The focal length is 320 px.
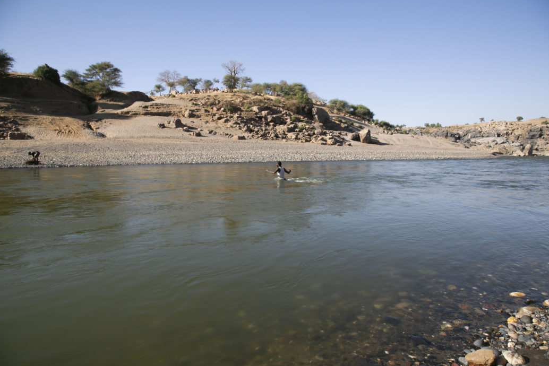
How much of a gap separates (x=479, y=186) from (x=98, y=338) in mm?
16949

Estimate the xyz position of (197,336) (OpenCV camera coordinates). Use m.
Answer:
(-0.86, 1.71, 3.60)

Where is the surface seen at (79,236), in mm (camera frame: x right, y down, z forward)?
(-4300, 1178, 7110)

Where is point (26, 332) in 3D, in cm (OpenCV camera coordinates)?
(-285, 172, 369)

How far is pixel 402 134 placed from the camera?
5093 cm

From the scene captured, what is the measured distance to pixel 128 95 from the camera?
49.3 m

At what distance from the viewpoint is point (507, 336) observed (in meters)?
3.62

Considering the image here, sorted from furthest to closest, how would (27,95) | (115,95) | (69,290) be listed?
(115,95) > (27,95) > (69,290)

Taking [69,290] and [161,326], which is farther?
[69,290]

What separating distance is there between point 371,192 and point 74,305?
11.3 metres

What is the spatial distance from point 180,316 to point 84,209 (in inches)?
290

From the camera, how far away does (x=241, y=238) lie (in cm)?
709

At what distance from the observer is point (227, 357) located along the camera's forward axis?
326 cm

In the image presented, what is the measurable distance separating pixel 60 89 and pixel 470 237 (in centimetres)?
4930

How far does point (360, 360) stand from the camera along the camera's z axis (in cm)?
320

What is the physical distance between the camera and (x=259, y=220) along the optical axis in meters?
8.61

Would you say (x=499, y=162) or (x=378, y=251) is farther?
(x=499, y=162)

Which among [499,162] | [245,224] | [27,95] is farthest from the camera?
[27,95]

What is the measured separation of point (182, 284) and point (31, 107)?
1646 inches

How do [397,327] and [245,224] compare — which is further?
[245,224]

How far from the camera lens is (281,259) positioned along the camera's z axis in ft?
19.3

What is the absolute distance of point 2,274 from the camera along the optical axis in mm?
5136

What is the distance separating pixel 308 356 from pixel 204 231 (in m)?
4.81
